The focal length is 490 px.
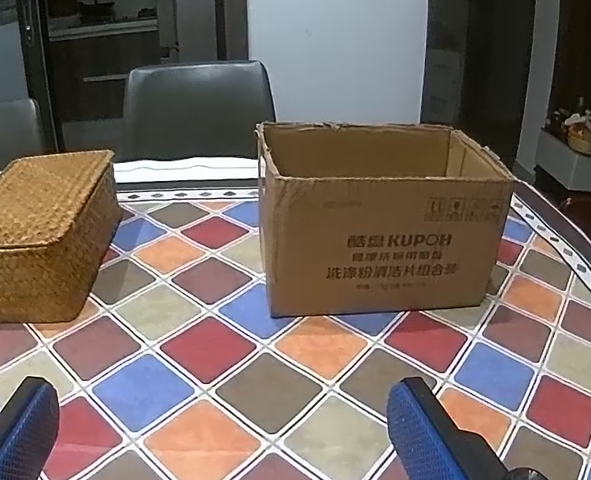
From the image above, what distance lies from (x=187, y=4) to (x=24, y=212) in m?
1.348

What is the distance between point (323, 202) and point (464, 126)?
3595mm

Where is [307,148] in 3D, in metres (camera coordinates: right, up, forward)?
(0.014, 0.102, 0.533)

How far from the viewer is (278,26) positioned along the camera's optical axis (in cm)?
143.4

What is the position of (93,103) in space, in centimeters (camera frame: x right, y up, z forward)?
(-149.5, 104.7, 331.8)

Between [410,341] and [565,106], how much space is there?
2.587 m

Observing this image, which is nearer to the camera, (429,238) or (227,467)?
(227,467)

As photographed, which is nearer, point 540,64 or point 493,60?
point 540,64

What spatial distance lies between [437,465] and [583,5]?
288.9 cm

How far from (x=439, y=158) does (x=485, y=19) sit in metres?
3.248

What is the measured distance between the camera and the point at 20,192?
50.3cm

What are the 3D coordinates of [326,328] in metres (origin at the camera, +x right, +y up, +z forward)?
(0.031, -0.085, 0.463)

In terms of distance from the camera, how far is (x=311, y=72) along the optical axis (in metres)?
1.526

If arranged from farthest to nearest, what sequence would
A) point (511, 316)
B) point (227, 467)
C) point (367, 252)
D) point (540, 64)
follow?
point (540, 64), point (511, 316), point (367, 252), point (227, 467)

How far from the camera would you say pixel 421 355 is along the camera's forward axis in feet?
1.427

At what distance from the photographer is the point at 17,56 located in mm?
1471

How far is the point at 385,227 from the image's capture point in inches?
16.92

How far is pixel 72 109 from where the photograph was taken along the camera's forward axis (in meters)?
3.319

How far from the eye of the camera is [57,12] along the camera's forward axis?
3.243 m

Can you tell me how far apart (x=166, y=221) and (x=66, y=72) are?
324.6 centimetres

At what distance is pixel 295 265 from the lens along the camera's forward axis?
1.444ft

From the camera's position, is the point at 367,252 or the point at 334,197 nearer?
the point at 334,197

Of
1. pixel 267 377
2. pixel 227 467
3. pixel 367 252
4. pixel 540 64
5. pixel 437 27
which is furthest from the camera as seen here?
pixel 437 27
